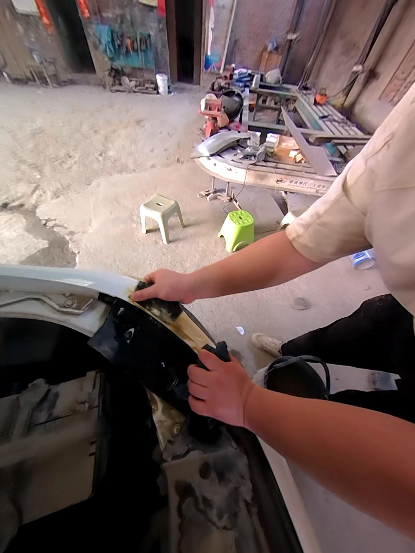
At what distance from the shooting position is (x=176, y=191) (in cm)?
243.5

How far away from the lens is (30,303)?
0.362 m

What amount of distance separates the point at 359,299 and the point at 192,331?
176.5cm

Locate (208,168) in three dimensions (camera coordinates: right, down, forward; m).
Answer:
(0.012, -1.041, 1.711)

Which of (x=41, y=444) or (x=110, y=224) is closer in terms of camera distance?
(x=41, y=444)

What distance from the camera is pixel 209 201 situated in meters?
2.306

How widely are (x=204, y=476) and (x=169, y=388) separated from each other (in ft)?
0.452

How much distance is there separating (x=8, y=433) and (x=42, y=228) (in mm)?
2224

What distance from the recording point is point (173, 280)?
0.364 m

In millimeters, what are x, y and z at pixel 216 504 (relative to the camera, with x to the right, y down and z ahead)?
(13, 348, 270)

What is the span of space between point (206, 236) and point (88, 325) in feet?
5.278

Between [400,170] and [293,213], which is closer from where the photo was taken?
[400,170]

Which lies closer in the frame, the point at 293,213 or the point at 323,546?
the point at 323,546

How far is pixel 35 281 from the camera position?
1.172ft

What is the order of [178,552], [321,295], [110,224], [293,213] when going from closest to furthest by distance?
[178,552] < [321,295] < [293,213] < [110,224]

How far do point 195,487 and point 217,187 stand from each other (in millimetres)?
2666

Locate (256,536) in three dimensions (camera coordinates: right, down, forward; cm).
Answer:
(7.2, 38.4, 26.2)

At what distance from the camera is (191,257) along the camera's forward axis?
1.753 meters

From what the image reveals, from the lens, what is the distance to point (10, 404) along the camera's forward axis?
0.316 m

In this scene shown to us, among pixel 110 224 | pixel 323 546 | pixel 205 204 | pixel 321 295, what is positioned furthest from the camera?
pixel 205 204

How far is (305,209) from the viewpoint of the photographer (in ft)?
5.481

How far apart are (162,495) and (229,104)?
2.927 m

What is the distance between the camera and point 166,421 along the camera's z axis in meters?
0.331
